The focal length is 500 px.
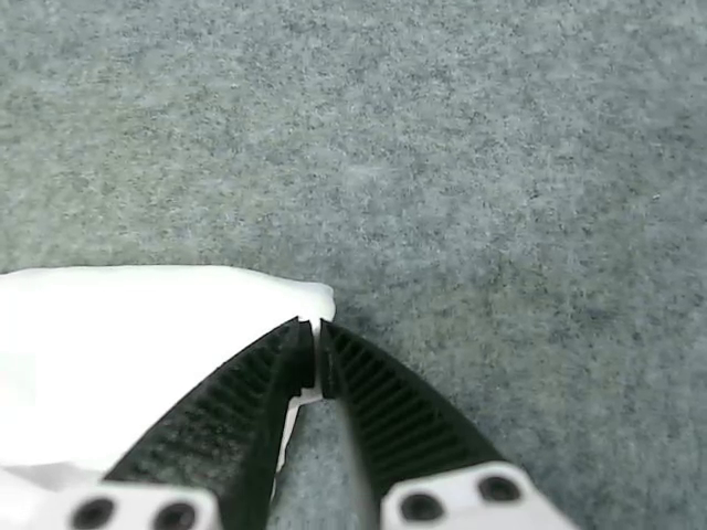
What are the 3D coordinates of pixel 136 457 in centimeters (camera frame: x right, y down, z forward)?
(-3.5, 3.4, 8.5)

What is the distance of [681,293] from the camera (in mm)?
145

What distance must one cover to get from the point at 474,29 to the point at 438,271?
0.08 meters

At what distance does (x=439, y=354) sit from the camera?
148 mm

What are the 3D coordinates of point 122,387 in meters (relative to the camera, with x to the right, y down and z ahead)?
(-0.062, 0.035, 0.138)

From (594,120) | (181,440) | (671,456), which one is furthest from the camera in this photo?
(594,120)

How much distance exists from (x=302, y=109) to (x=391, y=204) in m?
0.04

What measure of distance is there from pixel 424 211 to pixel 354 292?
0.110 ft

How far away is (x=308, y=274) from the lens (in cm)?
15.7

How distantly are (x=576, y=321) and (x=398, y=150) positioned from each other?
0.07 meters

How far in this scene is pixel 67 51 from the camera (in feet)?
0.59

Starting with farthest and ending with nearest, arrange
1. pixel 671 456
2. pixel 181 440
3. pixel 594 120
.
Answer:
pixel 594 120 → pixel 671 456 → pixel 181 440

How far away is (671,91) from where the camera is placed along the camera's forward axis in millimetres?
159

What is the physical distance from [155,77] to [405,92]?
3.41 inches

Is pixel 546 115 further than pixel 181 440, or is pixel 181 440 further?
pixel 546 115

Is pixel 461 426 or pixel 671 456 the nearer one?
pixel 461 426

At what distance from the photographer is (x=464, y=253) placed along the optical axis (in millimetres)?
153

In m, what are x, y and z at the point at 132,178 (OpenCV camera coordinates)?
(-0.071, -0.026, 0.166)

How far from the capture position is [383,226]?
15.7cm

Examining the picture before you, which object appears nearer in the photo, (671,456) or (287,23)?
(671,456)

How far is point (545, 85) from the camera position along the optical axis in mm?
163

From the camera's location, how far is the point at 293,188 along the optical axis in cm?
16.2

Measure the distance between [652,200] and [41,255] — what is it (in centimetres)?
19.2
